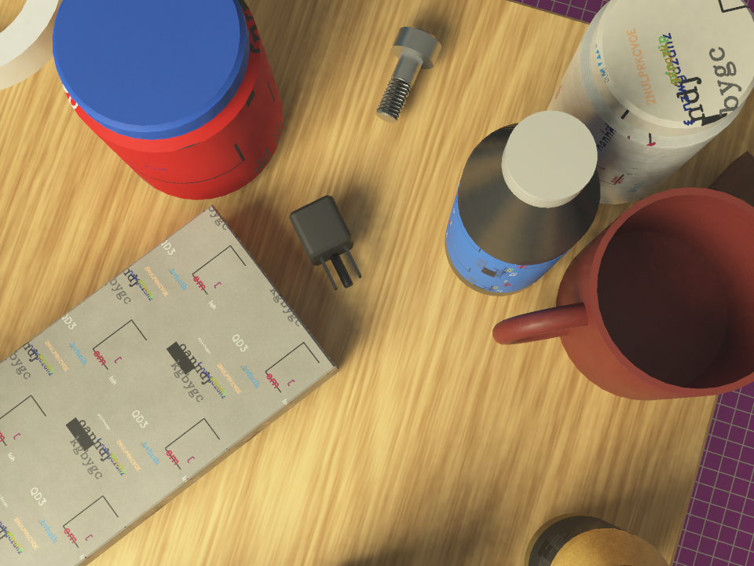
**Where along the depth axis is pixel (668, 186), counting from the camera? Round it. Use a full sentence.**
Pixel (668, 186) sits 20 inches from the camera.

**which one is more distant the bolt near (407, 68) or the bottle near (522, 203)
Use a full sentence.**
Of the bolt near (407, 68) and the bottle near (522, 203), the one farther from the camera is the bolt.

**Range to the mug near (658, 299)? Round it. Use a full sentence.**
The photo places the mug near (658, 299) at a depth of 19 inches.

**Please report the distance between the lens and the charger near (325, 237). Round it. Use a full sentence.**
The camera sees the charger near (325, 237) at a depth of 19 inches.

